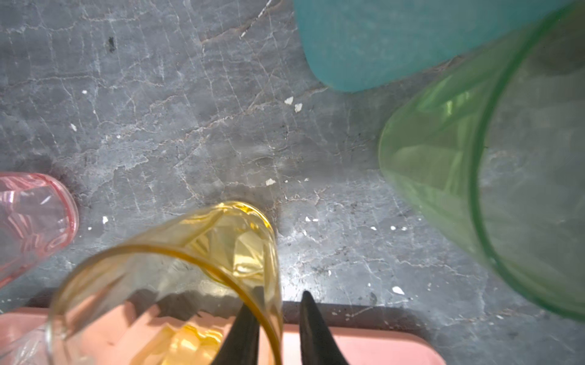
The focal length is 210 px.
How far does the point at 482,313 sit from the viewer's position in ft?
0.497

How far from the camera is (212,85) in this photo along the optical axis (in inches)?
5.54

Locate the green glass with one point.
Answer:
(443, 158)

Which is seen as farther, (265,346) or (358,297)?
(358,297)

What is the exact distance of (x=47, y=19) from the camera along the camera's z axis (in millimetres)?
142

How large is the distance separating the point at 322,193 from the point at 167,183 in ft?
0.382

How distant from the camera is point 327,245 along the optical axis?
15.3 centimetres

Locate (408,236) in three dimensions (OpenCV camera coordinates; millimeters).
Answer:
(92, 36, 147)

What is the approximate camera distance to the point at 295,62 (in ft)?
0.439

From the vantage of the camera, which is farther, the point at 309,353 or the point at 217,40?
the point at 217,40

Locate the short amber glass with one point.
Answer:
[221, 240]

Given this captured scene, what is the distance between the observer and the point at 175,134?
0.149 meters

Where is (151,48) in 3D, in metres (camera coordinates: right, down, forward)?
(-0.087, -0.086, 0.140)

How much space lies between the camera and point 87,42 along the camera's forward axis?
143 millimetres

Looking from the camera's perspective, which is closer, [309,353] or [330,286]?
[309,353]

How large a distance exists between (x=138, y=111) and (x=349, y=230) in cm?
17.3

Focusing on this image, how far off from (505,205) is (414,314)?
0.095 meters

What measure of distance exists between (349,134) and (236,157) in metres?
0.080

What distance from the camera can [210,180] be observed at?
0.152m
